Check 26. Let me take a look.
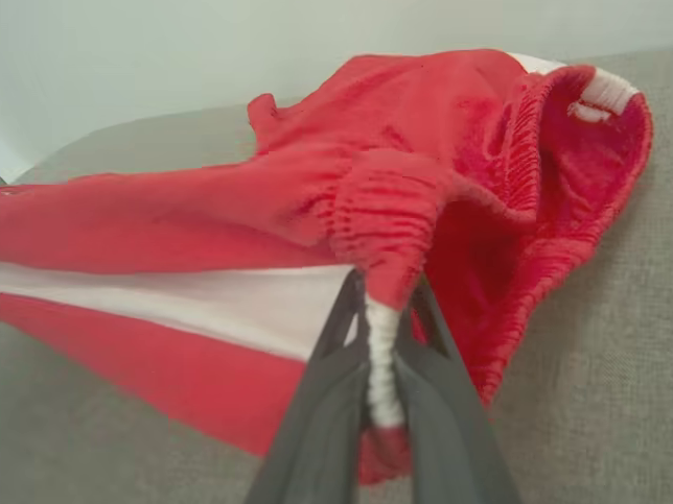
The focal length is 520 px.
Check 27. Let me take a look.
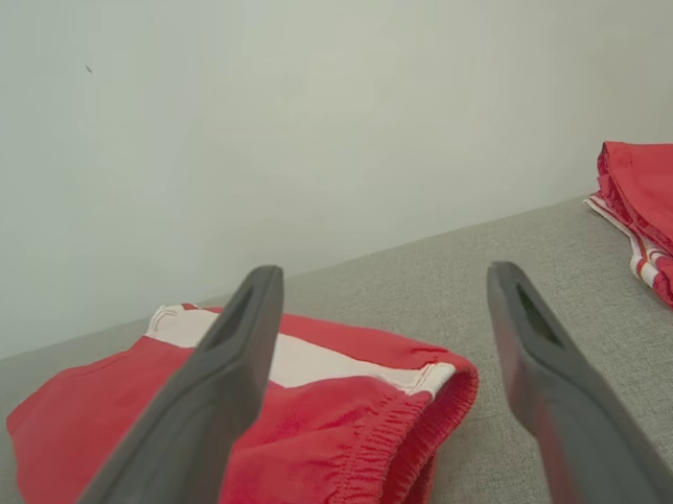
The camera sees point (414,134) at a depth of 608 millimetres.
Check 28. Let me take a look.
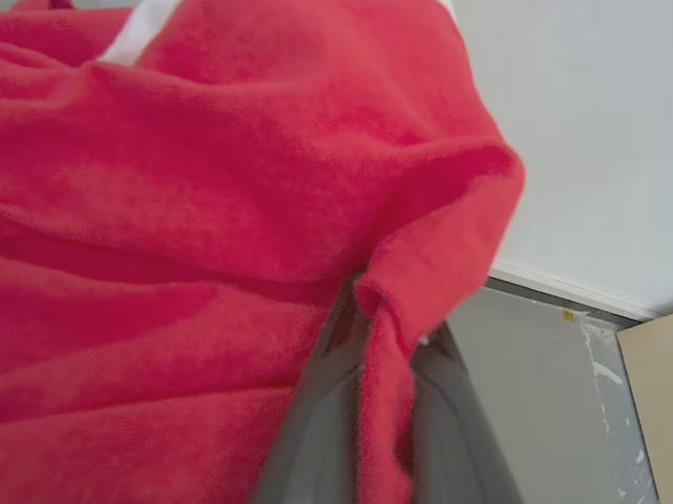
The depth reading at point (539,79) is 396 millimetres.
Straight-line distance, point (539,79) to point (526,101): 22 millimetres.
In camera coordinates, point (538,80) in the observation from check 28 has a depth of 396 millimetres.
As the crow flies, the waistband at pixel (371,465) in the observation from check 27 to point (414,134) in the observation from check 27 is 488 millimetres.
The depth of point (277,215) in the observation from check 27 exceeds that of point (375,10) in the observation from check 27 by 101 millimetres.
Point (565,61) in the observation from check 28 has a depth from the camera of 380 millimetres.
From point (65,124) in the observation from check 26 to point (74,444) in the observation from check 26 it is 799 millimetres.
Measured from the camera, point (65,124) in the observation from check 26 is 894 millimetres away.
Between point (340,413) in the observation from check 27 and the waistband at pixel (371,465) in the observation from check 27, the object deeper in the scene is point (340,413) in the observation from check 27.
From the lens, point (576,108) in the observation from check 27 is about 576 millimetres away.
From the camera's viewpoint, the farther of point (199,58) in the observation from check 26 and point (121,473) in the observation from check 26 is point (199,58) in the observation from check 26.
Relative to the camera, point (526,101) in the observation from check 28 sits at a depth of 414 millimetres.
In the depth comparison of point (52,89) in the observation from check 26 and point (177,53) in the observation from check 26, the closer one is point (177,53) in the observation from check 26.
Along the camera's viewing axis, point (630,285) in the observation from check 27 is 296 millimetres out.
